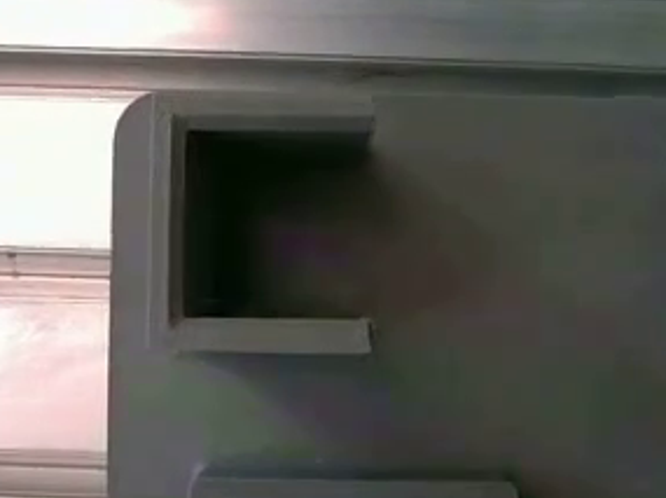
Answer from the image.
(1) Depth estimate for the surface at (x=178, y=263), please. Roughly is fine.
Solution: The depth is 14 centimeters.
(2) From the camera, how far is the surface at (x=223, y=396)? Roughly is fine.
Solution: I'd estimate 17 centimeters.
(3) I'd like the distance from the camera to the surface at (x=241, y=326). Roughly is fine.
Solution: It's about 14 centimeters away.
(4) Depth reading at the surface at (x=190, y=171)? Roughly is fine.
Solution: 14 centimeters or so.
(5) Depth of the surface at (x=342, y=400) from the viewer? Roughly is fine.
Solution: It's 17 centimeters away.
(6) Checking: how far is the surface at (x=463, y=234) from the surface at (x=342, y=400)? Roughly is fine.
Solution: I get 4 centimeters.
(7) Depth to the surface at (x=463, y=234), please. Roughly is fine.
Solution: Depth: 18 centimeters.
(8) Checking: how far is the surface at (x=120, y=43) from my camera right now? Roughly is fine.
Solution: About 19 centimeters from the camera.
